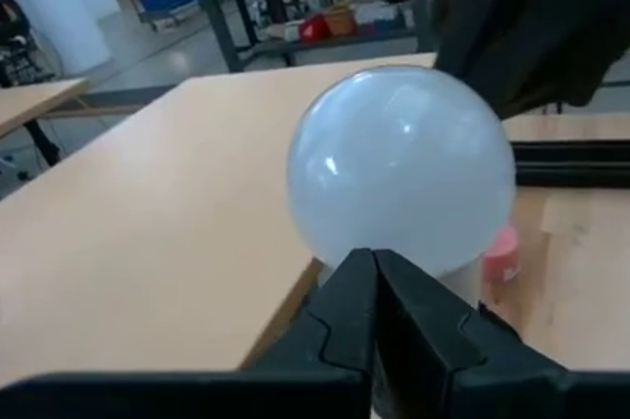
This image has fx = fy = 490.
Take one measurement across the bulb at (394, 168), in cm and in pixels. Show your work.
Real span ~ 6.2 cm
Edge pixels: (288, 160), (514, 178)
Apparent span = sqrt((514 - 288)**2 + (178 - 160)**2) = 227 px
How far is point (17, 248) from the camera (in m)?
0.73
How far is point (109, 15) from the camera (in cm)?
511.7
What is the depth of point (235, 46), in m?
2.87
